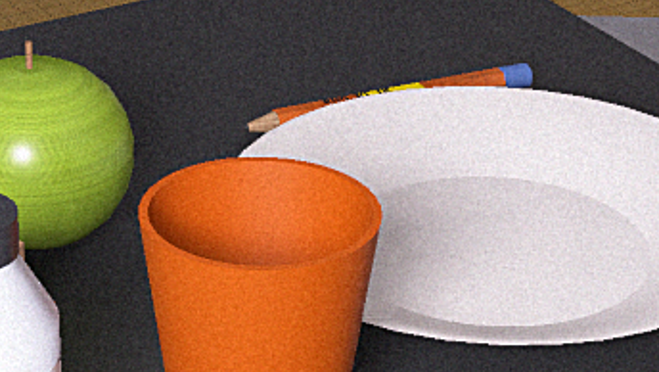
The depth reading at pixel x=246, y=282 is 0.82 metres.
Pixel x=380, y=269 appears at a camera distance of 0.99 metres.
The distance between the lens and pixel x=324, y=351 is 0.85 metres.
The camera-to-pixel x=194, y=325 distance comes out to 0.84 metres.
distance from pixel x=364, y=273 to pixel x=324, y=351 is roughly 0.03 metres
